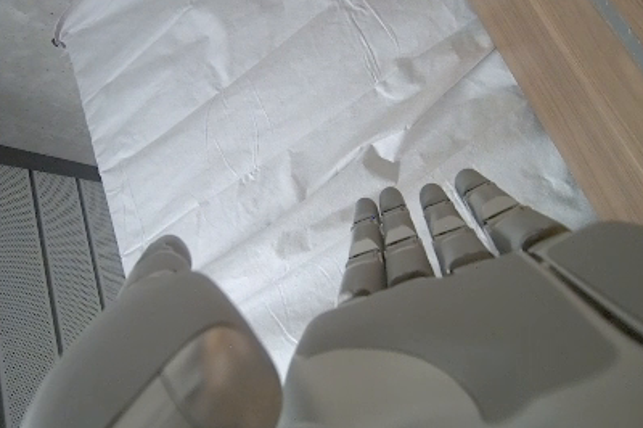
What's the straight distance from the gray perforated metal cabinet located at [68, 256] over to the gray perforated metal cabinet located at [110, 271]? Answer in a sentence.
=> The straight-line distance between the gray perforated metal cabinet located at [68, 256] and the gray perforated metal cabinet located at [110, 271] is 17.8 centimeters.
